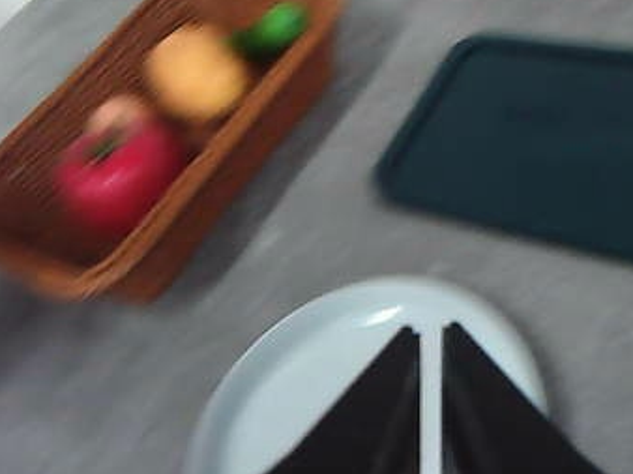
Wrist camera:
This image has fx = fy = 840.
Measured point to point, the white plate @ x=279, y=388 and the surface at x=60, y=229 are 25.3 centimetres apart.
The white plate @ x=279, y=388 lies at roughly 48.5 centimetres from the camera.
Measured from the camera, the surface at x=377, y=319 is 48.4 centimetres away.
Along the camera's viewing axis, the surface at x=334, y=356 is 48.3 centimetres out.
The surface at x=79, y=458 appears at a camera distance of 52.2 centimetres.
Of the surface at x=356, y=330 and the surface at x=60, y=229, the one with the larger depth is the surface at x=60, y=229.
In camera coordinates, the surface at x=442, y=207 has a depth of 51.3 centimetres.
